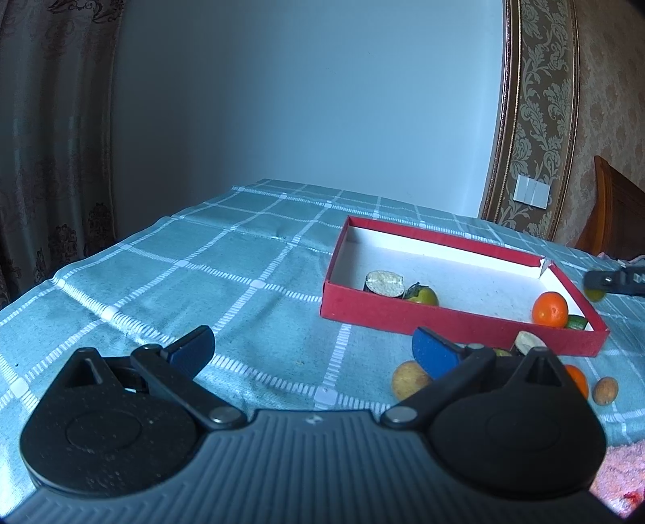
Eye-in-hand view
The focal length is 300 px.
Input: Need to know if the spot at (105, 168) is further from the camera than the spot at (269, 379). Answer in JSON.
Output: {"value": true}
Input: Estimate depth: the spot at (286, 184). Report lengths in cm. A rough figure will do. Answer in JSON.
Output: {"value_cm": 72}
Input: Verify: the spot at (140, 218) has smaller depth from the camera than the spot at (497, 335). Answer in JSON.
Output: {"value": false}
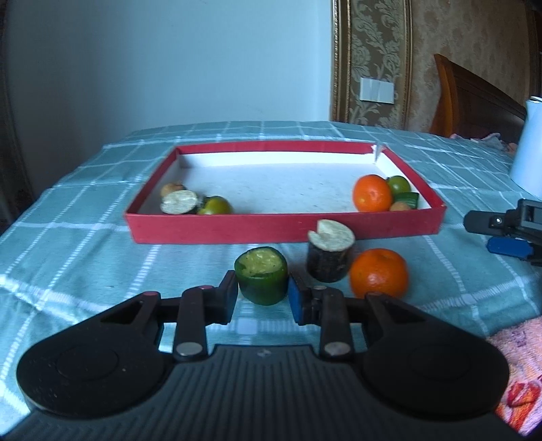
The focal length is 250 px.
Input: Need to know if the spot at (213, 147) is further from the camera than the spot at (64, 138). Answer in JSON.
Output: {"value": false}
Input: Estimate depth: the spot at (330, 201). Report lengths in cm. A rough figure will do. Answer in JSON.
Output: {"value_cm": 28}
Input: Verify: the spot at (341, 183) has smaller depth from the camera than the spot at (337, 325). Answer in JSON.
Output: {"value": false}
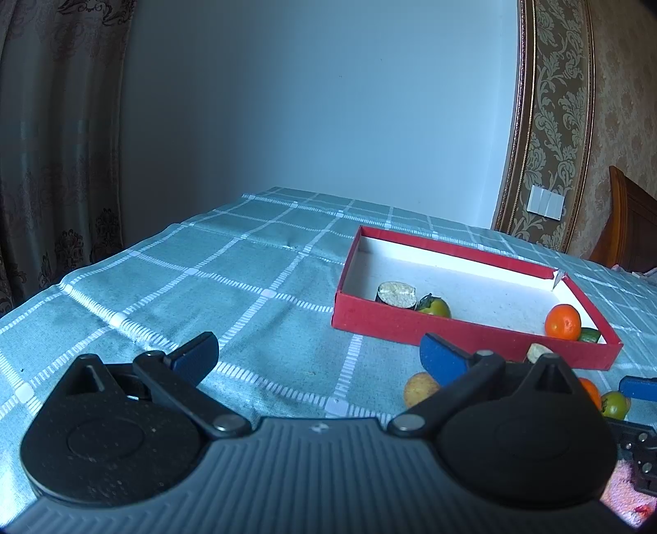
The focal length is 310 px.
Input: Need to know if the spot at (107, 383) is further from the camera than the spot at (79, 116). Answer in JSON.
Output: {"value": false}
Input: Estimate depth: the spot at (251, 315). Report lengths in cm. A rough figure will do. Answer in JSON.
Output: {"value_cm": 25}
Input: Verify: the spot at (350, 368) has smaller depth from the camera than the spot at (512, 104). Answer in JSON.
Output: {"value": true}
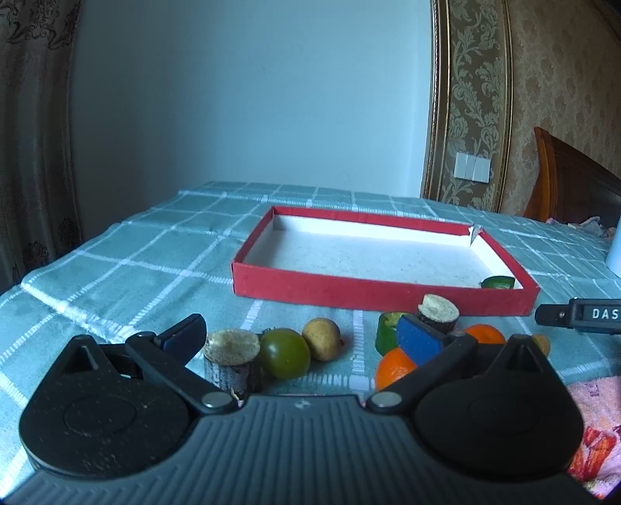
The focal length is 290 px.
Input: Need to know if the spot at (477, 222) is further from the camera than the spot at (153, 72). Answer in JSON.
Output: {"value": false}
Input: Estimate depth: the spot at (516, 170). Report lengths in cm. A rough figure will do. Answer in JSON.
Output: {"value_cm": 98}
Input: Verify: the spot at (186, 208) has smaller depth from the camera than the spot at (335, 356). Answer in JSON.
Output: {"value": false}
